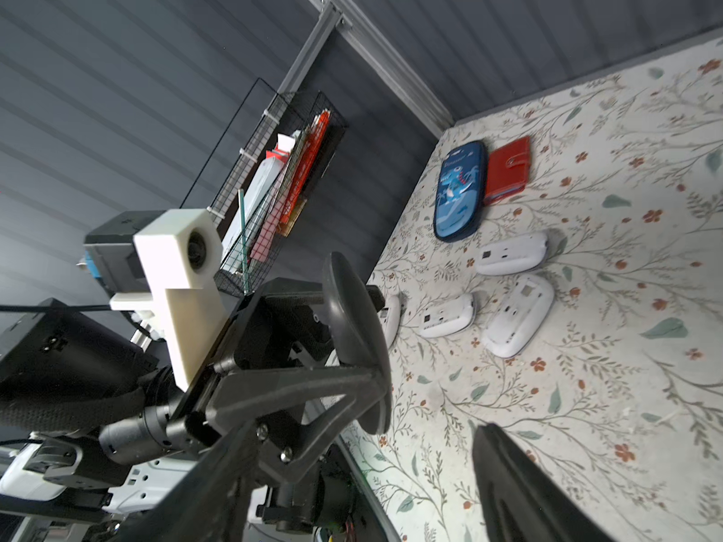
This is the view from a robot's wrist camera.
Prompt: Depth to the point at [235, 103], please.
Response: 62 centimeters

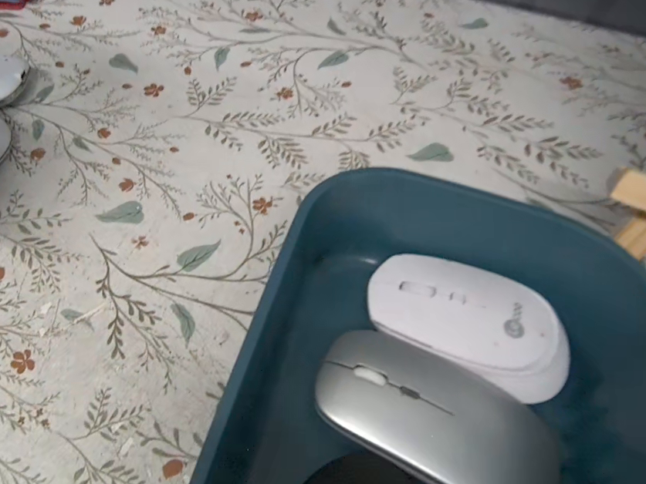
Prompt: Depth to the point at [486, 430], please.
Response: 27 centimeters

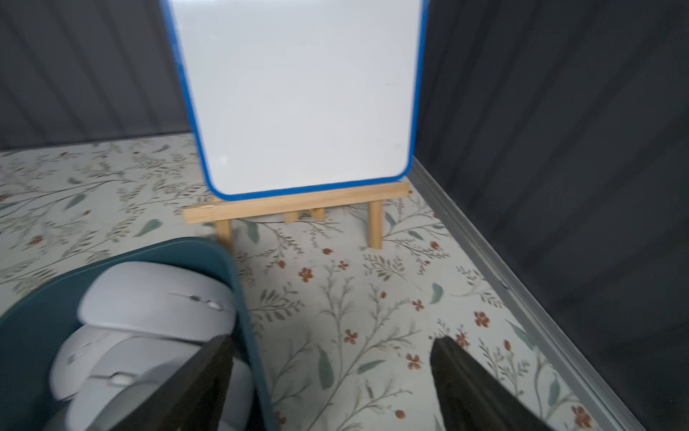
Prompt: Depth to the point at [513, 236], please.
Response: 33 centimeters

